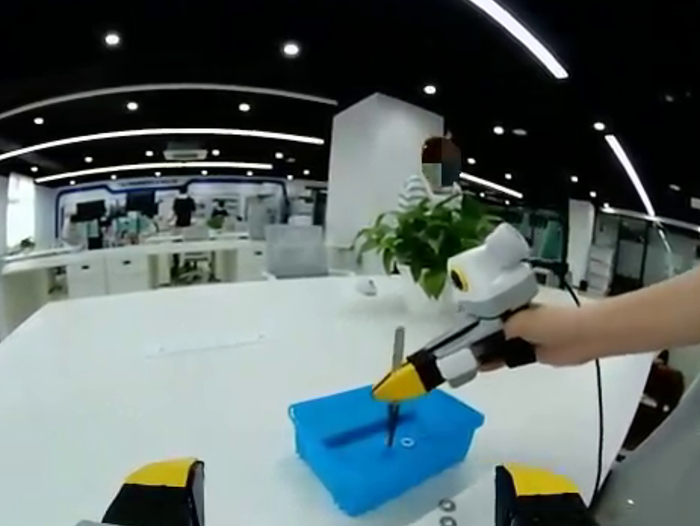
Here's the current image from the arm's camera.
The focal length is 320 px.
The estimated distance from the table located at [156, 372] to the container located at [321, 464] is 13.4 inches.
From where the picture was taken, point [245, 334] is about 24.2 inches away.
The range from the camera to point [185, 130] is 162.1 inches.
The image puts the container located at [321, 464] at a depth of 8.8 inches.
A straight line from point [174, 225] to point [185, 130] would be 62.5 inches long.
